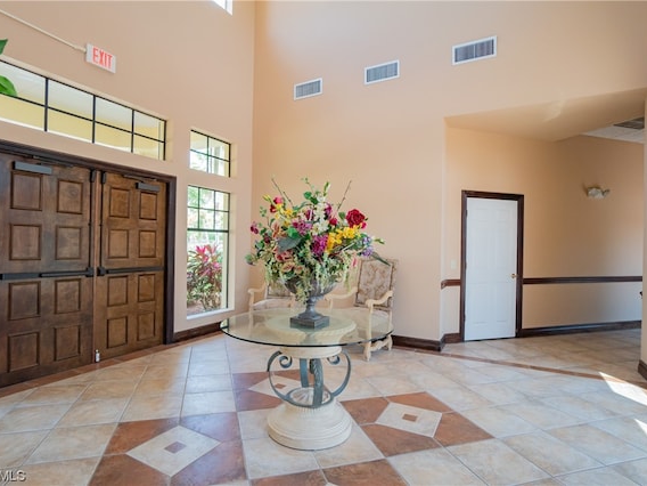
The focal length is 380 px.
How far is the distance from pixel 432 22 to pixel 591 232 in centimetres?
402

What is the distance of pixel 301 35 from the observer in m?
5.60

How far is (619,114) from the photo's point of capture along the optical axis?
4498 millimetres

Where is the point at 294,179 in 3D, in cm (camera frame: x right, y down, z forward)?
(-44, -96, 567)

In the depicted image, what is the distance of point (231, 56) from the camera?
558cm

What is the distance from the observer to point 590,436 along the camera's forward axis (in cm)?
267

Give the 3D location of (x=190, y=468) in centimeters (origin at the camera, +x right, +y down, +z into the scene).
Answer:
(-78, 132, 219)

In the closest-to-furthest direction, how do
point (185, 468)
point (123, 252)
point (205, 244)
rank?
point (185, 468) < point (123, 252) < point (205, 244)

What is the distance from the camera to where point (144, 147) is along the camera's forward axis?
4.42 meters

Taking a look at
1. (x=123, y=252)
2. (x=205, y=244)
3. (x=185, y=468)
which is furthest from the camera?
(x=205, y=244)

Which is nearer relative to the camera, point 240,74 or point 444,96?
point 444,96

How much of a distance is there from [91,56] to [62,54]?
0.92 ft

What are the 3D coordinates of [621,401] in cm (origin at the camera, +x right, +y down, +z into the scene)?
(255, 135, 328)

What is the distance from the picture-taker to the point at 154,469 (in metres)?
2.17

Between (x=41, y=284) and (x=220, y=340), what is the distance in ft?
7.13

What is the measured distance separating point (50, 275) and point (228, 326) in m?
2.09

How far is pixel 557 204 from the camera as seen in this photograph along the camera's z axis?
5754 mm

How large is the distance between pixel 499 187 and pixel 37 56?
18.2 feet

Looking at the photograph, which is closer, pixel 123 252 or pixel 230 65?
pixel 123 252

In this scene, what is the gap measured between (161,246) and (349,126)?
297 centimetres

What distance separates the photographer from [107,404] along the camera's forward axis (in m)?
2.97

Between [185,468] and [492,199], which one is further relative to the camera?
[492,199]

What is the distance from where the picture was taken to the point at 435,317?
4728 millimetres
